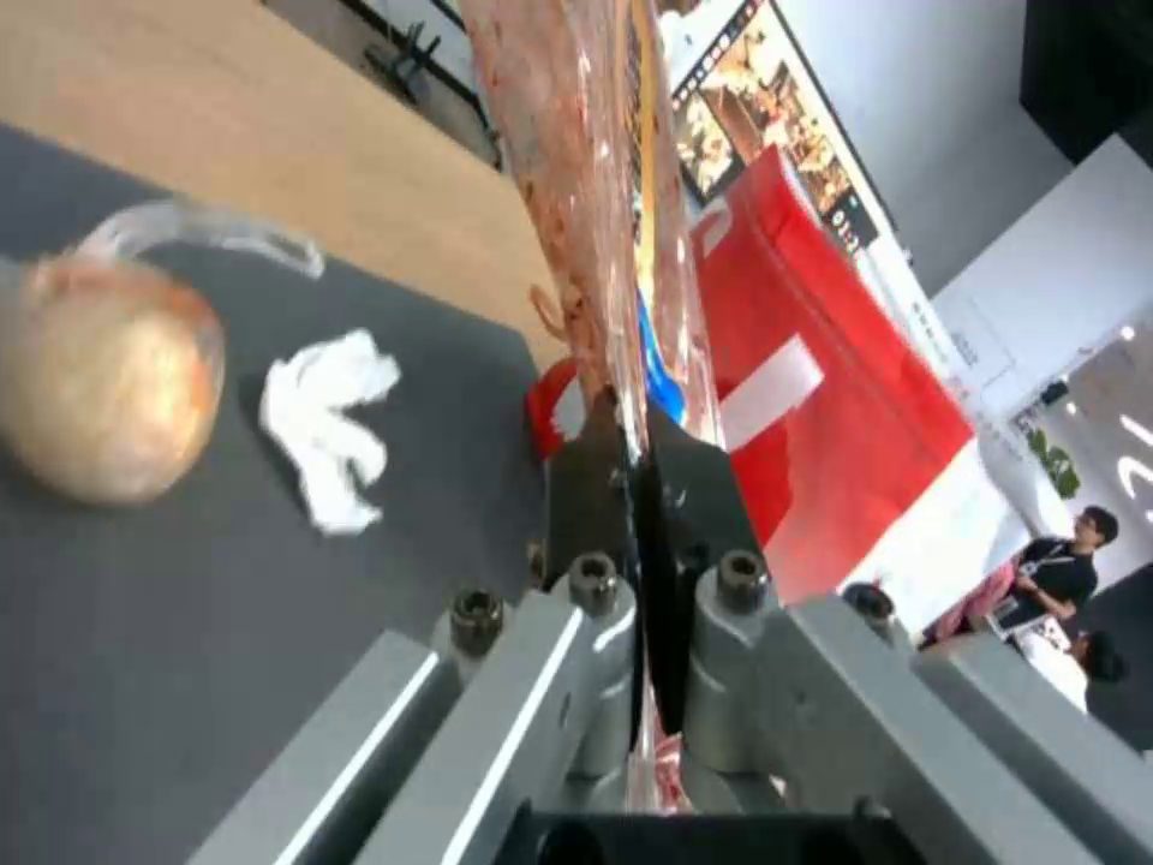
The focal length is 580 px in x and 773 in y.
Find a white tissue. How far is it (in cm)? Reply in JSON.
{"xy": [330, 376], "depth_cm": 38.0}
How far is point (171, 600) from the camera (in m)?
0.265
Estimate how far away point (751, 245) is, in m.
0.323
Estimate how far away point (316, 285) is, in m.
0.447
